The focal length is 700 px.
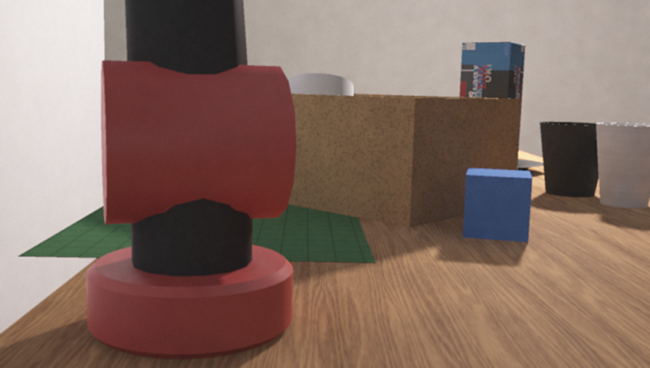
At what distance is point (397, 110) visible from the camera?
2.156 feet

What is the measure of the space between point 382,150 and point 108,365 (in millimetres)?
400

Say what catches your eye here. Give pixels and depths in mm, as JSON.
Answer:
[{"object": "cup", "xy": [569, 158], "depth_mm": 868}, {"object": "cube", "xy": [497, 205], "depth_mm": 611}]

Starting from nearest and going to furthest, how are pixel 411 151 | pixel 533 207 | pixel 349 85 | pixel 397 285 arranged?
pixel 397 285
pixel 411 151
pixel 533 207
pixel 349 85

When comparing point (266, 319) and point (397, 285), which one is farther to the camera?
point (397, 285)

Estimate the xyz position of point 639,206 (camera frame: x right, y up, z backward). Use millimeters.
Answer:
(360, -26, -805)

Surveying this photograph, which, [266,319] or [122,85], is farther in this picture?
[266,319]

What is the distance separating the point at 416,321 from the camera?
0.393m

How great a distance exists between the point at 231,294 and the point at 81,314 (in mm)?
111

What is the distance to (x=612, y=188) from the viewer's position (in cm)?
80.9

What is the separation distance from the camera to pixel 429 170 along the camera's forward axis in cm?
67.2

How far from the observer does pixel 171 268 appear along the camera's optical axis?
344 millimetres

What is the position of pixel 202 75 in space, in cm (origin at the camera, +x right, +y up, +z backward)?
(-5.9, 5.3, -34.3)

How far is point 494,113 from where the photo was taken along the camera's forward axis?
2.454 ft

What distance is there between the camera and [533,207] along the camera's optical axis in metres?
0.794

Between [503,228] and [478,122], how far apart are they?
154 millimetres

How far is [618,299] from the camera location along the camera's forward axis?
17.56 inches

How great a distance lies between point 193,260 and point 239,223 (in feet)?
0.098
